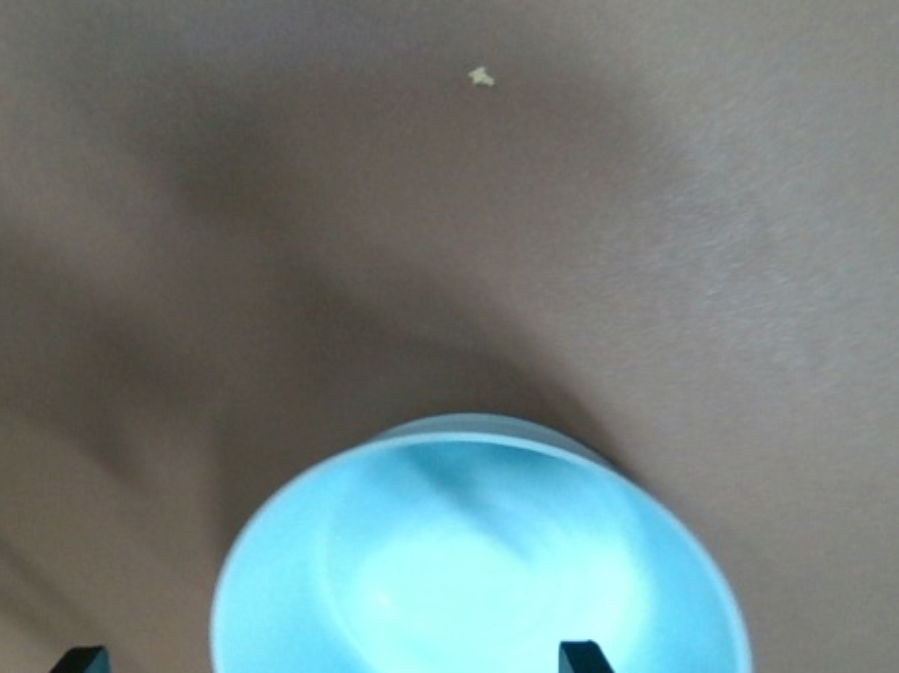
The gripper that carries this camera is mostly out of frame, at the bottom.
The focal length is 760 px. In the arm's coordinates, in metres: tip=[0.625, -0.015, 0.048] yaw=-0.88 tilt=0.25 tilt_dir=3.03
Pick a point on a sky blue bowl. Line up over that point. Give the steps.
Sky blue bowl: at (406, 587)
Where the gripper would land: (374, 564)
Gap right in the picture: about 0.009 m
Gap up in the picture: about -0.006 m
Picture right, in the arm's axes = (cos(yaw), sin(yaw)) = (cos(-0.88), sin(-0.88)) = (0.637, -0.771)
Picture up, in the arm's axes = (-sin(yaw), cos(yaw)) = (0.771, 0.637)
Move = gap right * picture right + gap up * picture up = 0.009 * (0.637, -0.771) + (-0.006) * (0.771, 0.637) = (0.001, -0.011) m
Goal = tip + move = (0.625, -0.015) + (0.001, -0.011) = (0.626, -0.026) m
Distance to move = sqrt(0.001^2 + (-0.011)^2) = 0.011 m
Already lined up (within 0.02 m)? 0.011 < 0.02, so yes
